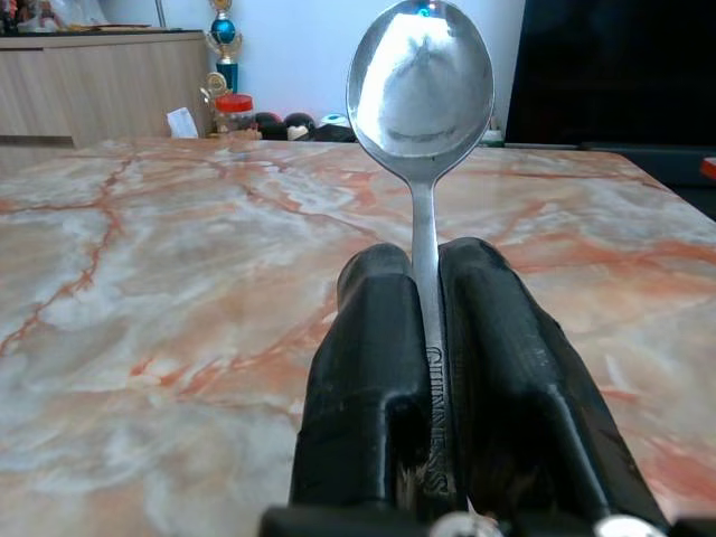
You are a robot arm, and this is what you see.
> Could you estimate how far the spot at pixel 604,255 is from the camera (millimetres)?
The depth is 394 mm.
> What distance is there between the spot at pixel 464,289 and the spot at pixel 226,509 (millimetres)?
163 mm or so.
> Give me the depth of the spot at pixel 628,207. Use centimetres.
Close to 49.5 cm.
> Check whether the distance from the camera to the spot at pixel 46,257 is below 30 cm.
No
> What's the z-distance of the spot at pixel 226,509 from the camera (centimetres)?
Around 18.6 cm.
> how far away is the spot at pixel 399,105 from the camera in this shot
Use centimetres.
Somewhere near 12.0 cm.
